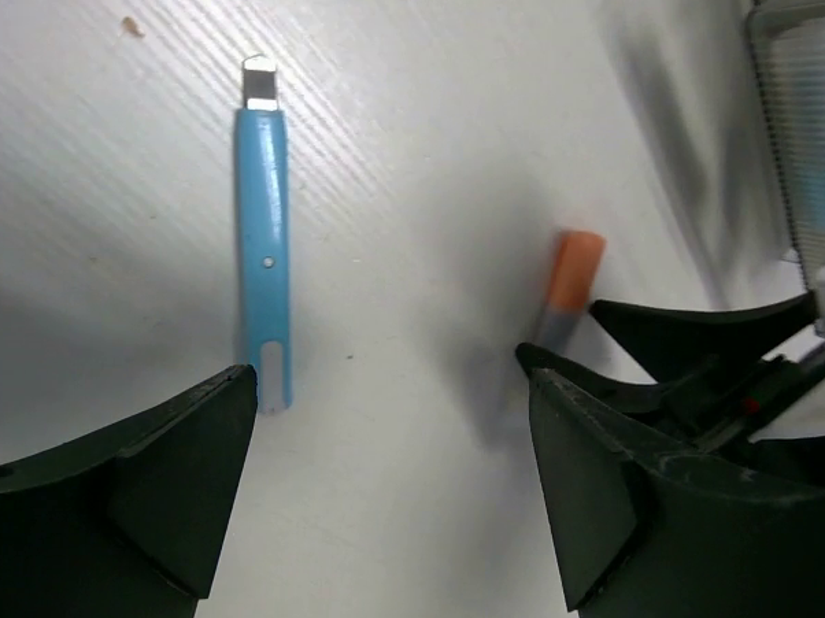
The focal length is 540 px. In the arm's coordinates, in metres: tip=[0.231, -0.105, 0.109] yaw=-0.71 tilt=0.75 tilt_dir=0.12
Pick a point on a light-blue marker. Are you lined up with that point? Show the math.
Light-blue marker: pixel (261, 259)
Spot straight below the gripper: (284, 295)
Offset right in the image ≈ -0.008 m
Offset up in the image ≈ 0.015 m
Image right, in the arm's axes = (cos(yaw), sin(yaw)) = (cos(-0.71), sin(-0.71)) = (0.758, -0.652)
Image up, in the arm's axes = (-sin(yaw), cos(yaw)) = (0.652, 0.758)
Move = offset right × image right + offset up × image up = -0.008 × (0.758, -0.652) + 0.015 × (0.652, 0.758) = (0.004, 0.017) m
Goal = tip + move = (0.231, -0.105) + (0.004, 0.017) = (0.235, -0.088) m
Length of the move = √(0.004² + 0.017²) = 0.017 m
Lined up (within 0.02 m)? 0.017 < 0.02, so yes
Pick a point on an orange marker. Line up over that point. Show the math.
Orange marker: pixel (572, 274)
Spot straight below the gripper: (284, 295)
Offset right in the image ≈ 0.154 m
Offset up in the image ≈ -0.012 m (measured parallel to the ground, though from here the point appears above the landing spot)
Image right, in the arm's axes = (cos(yaw), sin(yaw)) = (cos(-0.71), sin(-0.71)) = (0.758, -0.652)
Image up, in the arm's axes = (-sin(yaw), cos(yaw)) = (0.652, 0.758)
Move = offset right × image right + offset up × image up = 0.154 × (0.758, -0.652) + (-0.012) × (0.652, 0.758) = (0.109, -0.110) m
Goal = tip + move = (0.231, -0.105) + (0.109, -0.110) = (0.340, -0.215) m
Length of the move = √(0.109² + (-0.110)²) = 0.155 m
Lined up to begin with (within 0.02 m)? 0.155 ≥ 0.02, so no
